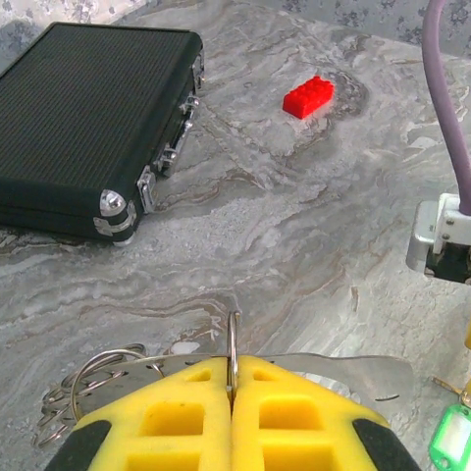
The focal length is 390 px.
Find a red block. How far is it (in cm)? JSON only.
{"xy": [313, 93], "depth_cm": 47.3}
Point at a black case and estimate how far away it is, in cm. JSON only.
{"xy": [60, 149], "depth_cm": 33.7}
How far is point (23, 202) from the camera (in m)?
0.318
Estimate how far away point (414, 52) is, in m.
0.575
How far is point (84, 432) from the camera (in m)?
0.061
